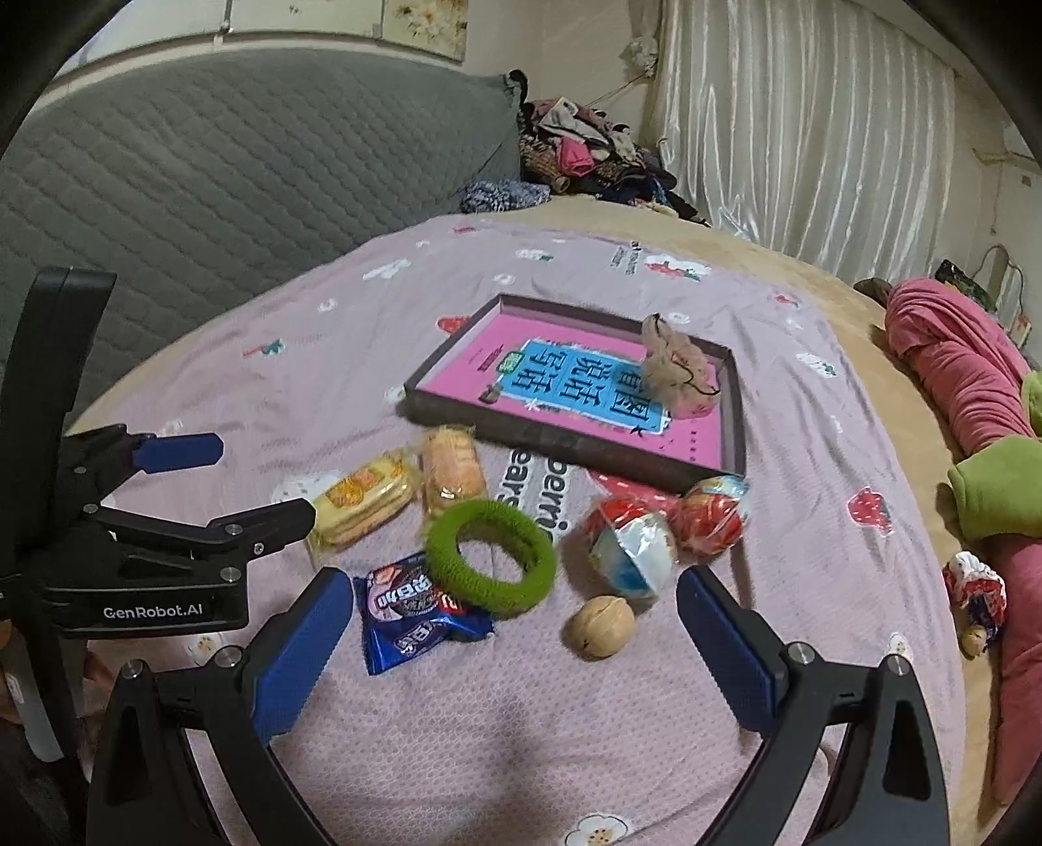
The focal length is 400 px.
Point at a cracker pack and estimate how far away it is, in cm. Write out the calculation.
Location: (452, 469)
Opposite edges: (421, 478), (483, 472)
Span in pixels = √((483 - 421)² + (478 - 472)²) = 62 px
Physical span ≈ 4.6 cm
Depth = focal length · physical span / span in pixels = 400 · 4.6 / 62 = 29.7 cm
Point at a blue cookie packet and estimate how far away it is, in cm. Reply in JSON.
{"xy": [417, 615], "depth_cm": 19.7}
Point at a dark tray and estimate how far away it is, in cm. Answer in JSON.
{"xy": [574, 448], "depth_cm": 31.8}
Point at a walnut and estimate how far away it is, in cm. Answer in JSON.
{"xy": [598, 628], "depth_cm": 19.2}
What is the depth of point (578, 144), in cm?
139.9
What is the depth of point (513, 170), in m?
1.39
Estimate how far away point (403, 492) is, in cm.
26.5
